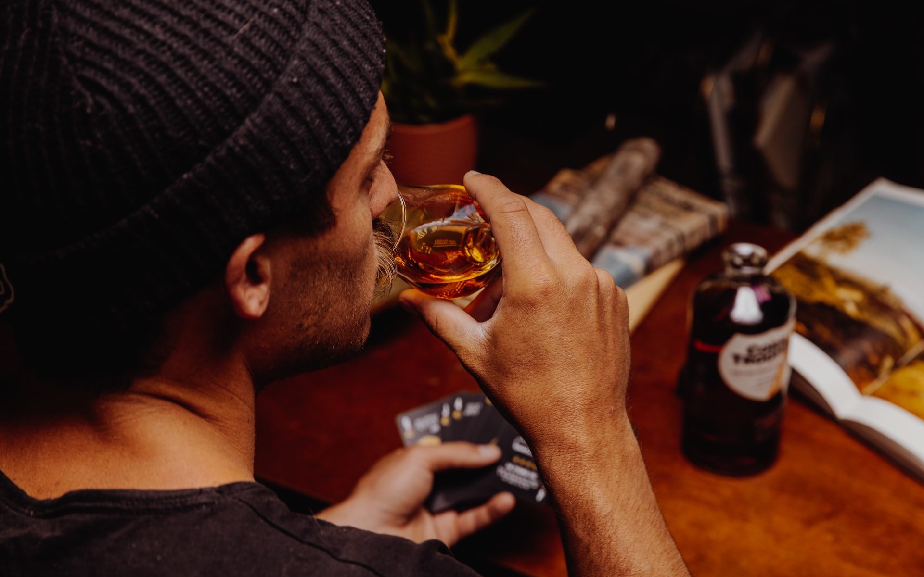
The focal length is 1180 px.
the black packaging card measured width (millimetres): 104
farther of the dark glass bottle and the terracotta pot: terracotta pot
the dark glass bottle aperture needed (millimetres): 84
